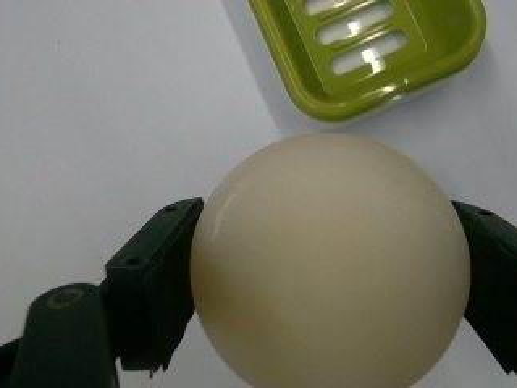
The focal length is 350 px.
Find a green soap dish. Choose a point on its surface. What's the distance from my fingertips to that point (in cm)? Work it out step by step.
Where the fingertips would meet: pixel (314, 214), depth: about 11.2 cm
Green soap dish: pixel (362, 52), depth: about 18.2 cm
Forward = object depth - fingertip depth = 18.2 - 11.2 = 7.0 cm
Right of the fingertips: about 3.0 cm
Down from the fingertips: about -8.0 cm
Total distance = sqrt(forward^2 + right^2 + down^2) = sqrt(7.0^2 + 3.0^2 + (-8.0)^2) = 11.0 cm
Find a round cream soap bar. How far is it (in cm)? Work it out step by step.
Pixel: (332, 265)
Edge pixels: (191, 261), (467, 261)
Span in pixels = 467 - 191 = 276 px
Real span: about 6.3 cm
Distance from the camera = focal length * real span / span in pixels = 350 * 6.3 / 276 = 8.0 cm
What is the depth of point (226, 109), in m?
0.191
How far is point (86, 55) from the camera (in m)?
0.196
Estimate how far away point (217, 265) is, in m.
0.079
